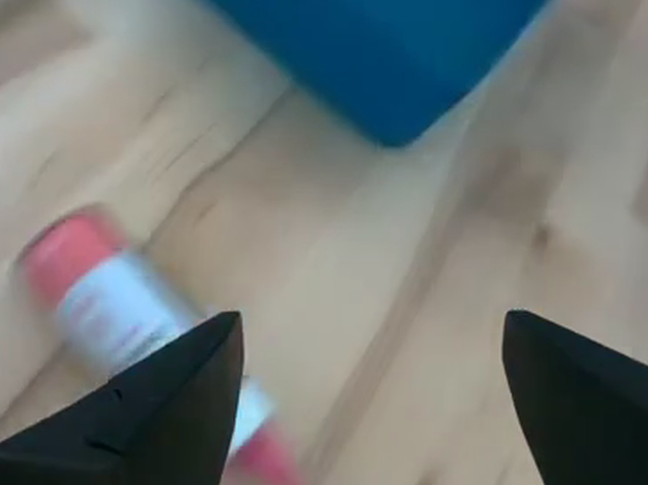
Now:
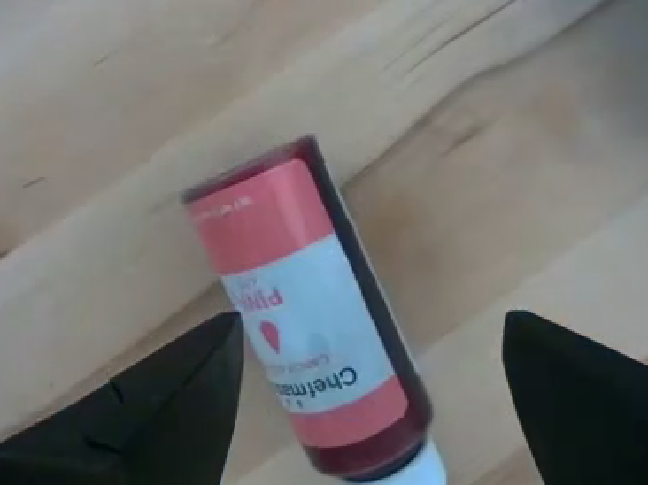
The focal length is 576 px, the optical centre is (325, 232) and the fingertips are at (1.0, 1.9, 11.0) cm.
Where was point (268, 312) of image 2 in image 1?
[89, 314]
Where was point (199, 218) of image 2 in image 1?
[29, 269]
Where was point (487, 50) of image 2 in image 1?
[201, 160]
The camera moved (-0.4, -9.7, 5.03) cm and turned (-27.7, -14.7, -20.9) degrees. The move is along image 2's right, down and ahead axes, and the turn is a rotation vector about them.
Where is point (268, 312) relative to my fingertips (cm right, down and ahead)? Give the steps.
Match in image 1: (89, 314)
Lens distortion: small
Without the rotation = (89, 314) rotated by (27.7, 14.7, 20.9) degrees = (275, -30)
Parallax in y = -30 − 312 = -342 px
Pixels from centre = -30 − 232 = -262 px
Depth = (focal length × move down − pixels from centre × move ahead) / parallax = (576 × (-9.7) − (-262) × 5.03) / (-342) = (-5587.2 − (-1317.86)) / (-342) = -4269.34 / (-342) = 12.5 cm
Right of the camera = (x − centre x) × depth / focal length = (268 − 325) × 12.5 / 576 = -1.2 cm
Down from the camera = (y − centre y) × depth / focal length = (312 − 232) × 12.5 / 576 = 1.7 cm
From the fingertips = (right, down, depth) − fingertips = (-1.2, 1.7, 12.5) − (1.0, 1.9, 11.0) = (-2.2, -0.2, 1.5) cm
If I closed now, would that point be between the fingertips? maybe
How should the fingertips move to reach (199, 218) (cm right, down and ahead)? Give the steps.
Match in image 1: (29, 269)
Lens distortion: small
Without the rotation = (29, 269) rotated by (27.7, 14.7, 20.9) degrees = (230, -100)
Parallax in y = -100 − 218 = -318 px
Pixels from centre = -100 − 232 = -332 px
Depth = (focal length × move down − pixels from centre × move ahead) / parallax = (576 × (-9.7) − (-332) × 5.03) / (-318) = (-5587.2 − (-1669.96)) / (-318) = -3917.24 / (-318) = 12.3 cm
Right of the camera = (x − centre x) × depth / focal length = (199 − 325) × 12.3 / 576 = -2.7 cm
Down from the camera = (y − centre y) × depth / focal length = (218 − 232) × 12.3 / 576 = -0.3 cm
From the fingertips = (right, down, depth) − fingertips = (-2.7, -0.3, 12.3) − (1.0, 1.9, 11.0) = (-3.7, -2.2, 1.3) cm
If I closed now, would that point be between the fingertips? no
